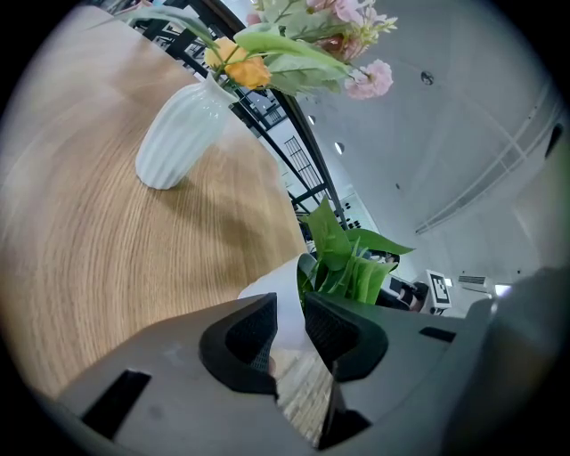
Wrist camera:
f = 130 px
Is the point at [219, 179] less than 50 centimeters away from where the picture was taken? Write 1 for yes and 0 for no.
1
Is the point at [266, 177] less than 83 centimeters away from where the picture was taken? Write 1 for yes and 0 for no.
1
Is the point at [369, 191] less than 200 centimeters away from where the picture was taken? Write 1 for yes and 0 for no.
0
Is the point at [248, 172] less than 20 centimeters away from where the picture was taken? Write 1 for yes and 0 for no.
0
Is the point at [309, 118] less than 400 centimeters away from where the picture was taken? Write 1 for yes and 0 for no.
0
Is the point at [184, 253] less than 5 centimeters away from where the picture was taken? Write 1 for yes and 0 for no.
0
